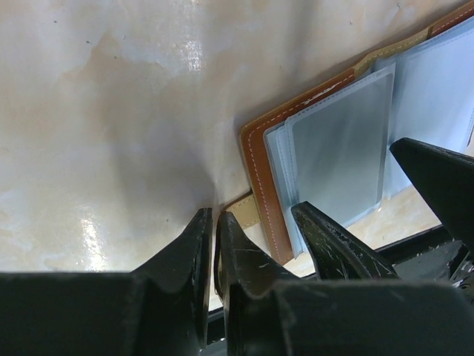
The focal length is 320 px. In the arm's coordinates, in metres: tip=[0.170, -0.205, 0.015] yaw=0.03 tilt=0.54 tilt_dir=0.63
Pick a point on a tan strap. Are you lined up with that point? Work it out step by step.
Tan strap: pixel (242, 208)
Going straight down, the gripper lands at: (214, 219)
Offset right in the image: about 0.018 m
Offset up in the image: about -0.002 m
Image right, in the arm's axes = (cos(yaw), sin(yaw)) = (cos(0.03), sin(0.03)) = (1.000, 0.030)
Image up, in the arm's axes = (-sin(yaw), cos(yaw)) = (-0.030, 1.000)
Move = offset right * image right + offset up * image up = 0.018 * (1.000, 0.030) + (-0.002) * (-0.030, 1.000) = (0.018, -0.001) m
Target = tip + move = (0.170, -0.205) + (0.018, -0.001) = (0.188, -0.206) m
Distance to move = sqrt(0.018^2 + (-0.001)^2) = 0.018 m
Lined up (within 0.02 m)? 0.018 < 0.02, so yes
